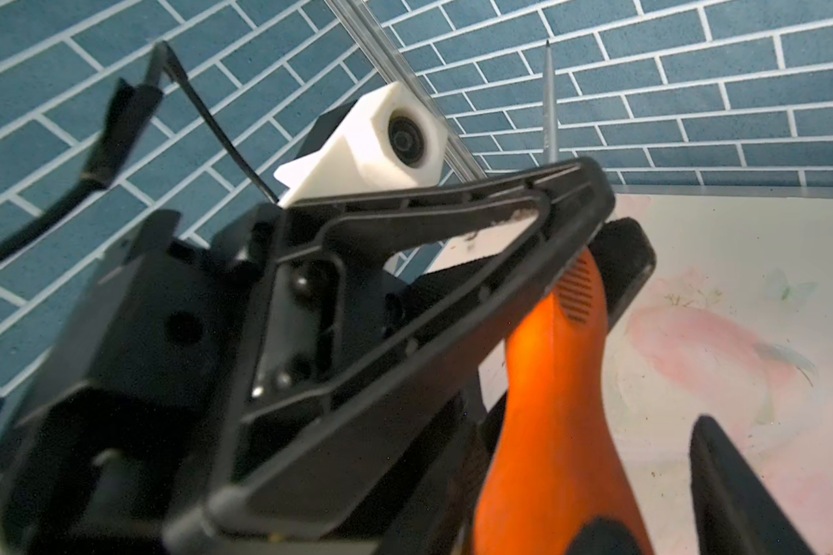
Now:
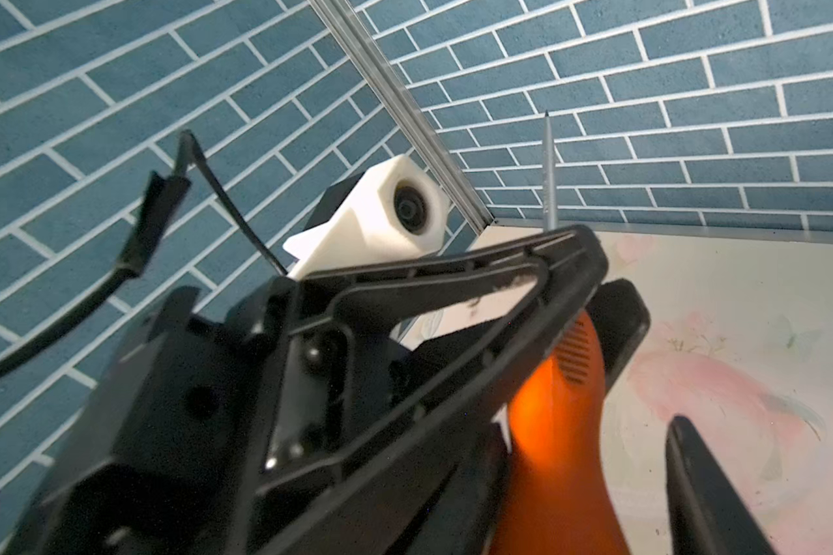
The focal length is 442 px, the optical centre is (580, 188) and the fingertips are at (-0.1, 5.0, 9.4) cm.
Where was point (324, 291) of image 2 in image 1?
[312, 219]
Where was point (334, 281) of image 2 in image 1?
[322, 209]
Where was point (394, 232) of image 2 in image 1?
[389, 163]
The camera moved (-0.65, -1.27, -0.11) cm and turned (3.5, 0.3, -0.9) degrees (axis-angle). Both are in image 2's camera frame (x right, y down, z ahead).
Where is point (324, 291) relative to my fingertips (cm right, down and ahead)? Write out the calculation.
Match in image 1: (312, 219)
Lens distortion: small, but non-square pixels can throw off triangulation
Estimated depth ≈ 11.6 cm
Right of the camera ≈ -6.8 cm
Down from the camera ≈ 2.5 cm
From the fingertips = (right, down, depth) − fingertips = (-6.8, 2.5, 11.6) − (-0.1, 5.0, 9.4) = (-6.7, -2.5, 2.2) cm
Is that point where the fingertips would close? no
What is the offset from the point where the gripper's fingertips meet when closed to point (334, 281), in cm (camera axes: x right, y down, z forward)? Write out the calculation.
Match in image 1: (322, 209)
Lens distortion: small, but non-square pixels can throw off triangulation
Estimated depth ≈ 11.5 cm
Right of the camera ≈ -6.4 cm
Down from the camera ≈ 2.2 cm
From the fingertips = (right, down, depth) − fingertips = (-6.4, 2.2, 11.5) − (-0.1, 5.0, 9.4) = (-6.3, -2.8, 2.1) cm
Is that point where the fingertips would close? no
